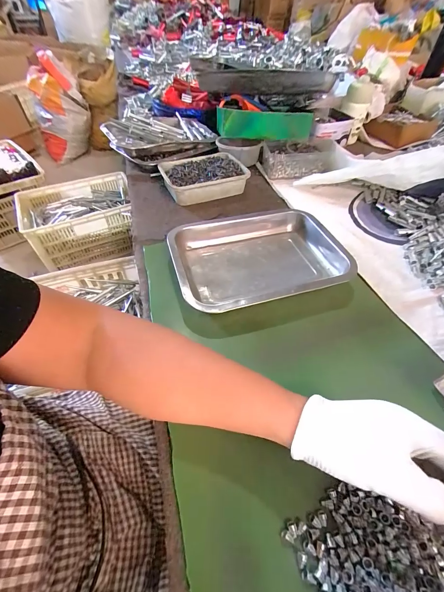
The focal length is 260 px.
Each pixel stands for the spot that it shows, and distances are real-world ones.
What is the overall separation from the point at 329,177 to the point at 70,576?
2.331 feet

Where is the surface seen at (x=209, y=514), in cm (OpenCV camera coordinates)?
(-1.1, 19.4, 23.4)

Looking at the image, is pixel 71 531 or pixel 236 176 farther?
pixel 236 176

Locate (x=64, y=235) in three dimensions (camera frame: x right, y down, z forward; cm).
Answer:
(-61.3, -23.5, 102.9)

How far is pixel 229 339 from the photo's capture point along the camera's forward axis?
0.344 metres

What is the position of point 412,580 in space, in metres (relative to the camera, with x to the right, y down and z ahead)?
(0.145, 0.216, 0.200)

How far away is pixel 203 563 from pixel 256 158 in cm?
71.4

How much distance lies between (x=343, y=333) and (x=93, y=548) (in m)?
0.417

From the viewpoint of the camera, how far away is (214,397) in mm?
241

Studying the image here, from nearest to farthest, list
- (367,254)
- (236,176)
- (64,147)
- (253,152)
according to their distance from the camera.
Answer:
(367,254), (236,176), (253,152), (64,147)

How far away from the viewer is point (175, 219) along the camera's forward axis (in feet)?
1.697

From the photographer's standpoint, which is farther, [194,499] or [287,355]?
[287,355]

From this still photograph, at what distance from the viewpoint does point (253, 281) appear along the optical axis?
41.5 centimetres

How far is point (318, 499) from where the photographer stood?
0.776 ft

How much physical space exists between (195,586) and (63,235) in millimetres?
1114

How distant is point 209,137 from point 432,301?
0.602 m

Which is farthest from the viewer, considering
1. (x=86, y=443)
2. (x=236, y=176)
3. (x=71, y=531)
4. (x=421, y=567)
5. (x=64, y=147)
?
(x=64, y=147)

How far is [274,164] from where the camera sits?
0.602 meters

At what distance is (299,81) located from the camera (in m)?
0.541

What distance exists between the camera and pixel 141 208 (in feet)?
1.764

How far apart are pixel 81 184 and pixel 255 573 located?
1.375 metres

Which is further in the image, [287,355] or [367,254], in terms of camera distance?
[367,254]

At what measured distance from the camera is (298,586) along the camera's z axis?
20.3 centimetres
